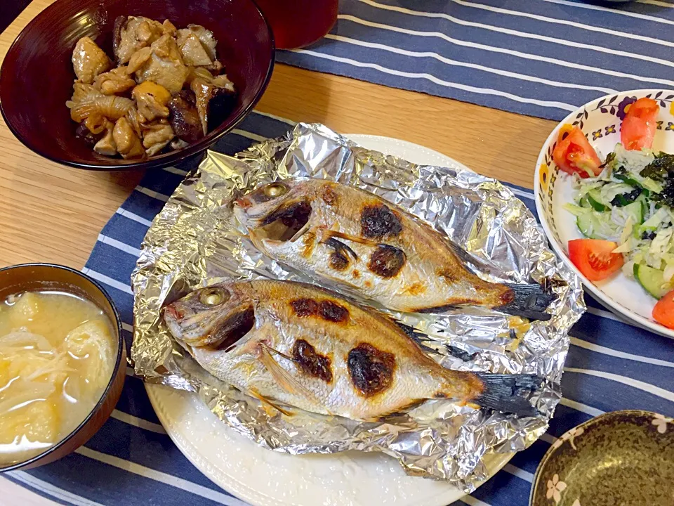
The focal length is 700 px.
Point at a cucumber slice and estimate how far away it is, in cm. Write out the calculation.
Pixel: (597, 225)
Endpoints: (576, 221), (619, 230)
Apparent span = √((619 − 576)² + (230 − 221)²) = 44 px
Physical span ≈ 3.1 cm
Depth = focal length × physical span ÷ apparent span = 700 × 3.1 ÷ 44 = 49.3 cm
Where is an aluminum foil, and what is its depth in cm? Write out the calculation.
Pixel: (454, 334)
Endpoints: (145, 236), (563, 359)
Apparent span = √((563 − 145)² + (359 − 236)²) = 436 px
Physical span ≈ 29.3 cm
Depth = focal length × physical span ÷ apparent span = 700 × 29.3 ÷ 436 = 47.0 cm
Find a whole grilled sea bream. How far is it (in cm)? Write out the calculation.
Pixel: (324, 353)
Endpoints: (163, 314), (534, 410)
Apparent span = √((534 − 163)² + (410 − 314)²) = 383 px
Physical span ≈ 23.7 cm
Depth = focal length × physical span ÷ apparent span = 700 × 23.7 ÷ 383 = 43.3 cm
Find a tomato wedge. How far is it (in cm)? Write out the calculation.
Pixel: (595, 258)
Endpoints: (569, 248), (621, 266)
Apparent span = √((621 − 569)² + (266 − 248)²) = 55 px
Physical span ≈ 3.7 cm
Depth = focal length × physical span ÷ apparent span = 700 × 3.7 ÷ 55 = 47.1 cm
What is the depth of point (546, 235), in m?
0.48
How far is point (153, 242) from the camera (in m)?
0.48
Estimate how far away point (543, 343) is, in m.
0.45
